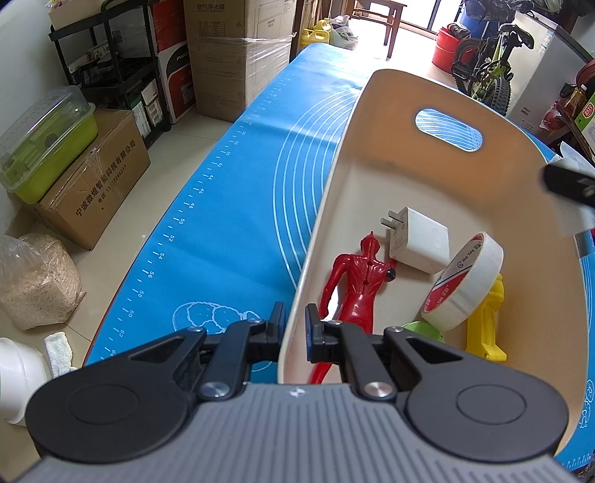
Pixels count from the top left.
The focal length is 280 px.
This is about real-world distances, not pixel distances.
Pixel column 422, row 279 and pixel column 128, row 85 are 96.1 cm apart.
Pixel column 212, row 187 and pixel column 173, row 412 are 25.6 cm apart.
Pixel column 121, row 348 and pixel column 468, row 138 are 55.2 cm apart.
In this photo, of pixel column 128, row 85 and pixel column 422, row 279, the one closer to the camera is pixel column 422, row 279.
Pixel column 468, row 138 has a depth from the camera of 38.5 cm.
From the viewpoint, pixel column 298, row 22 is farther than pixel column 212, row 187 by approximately 67.1 cm.
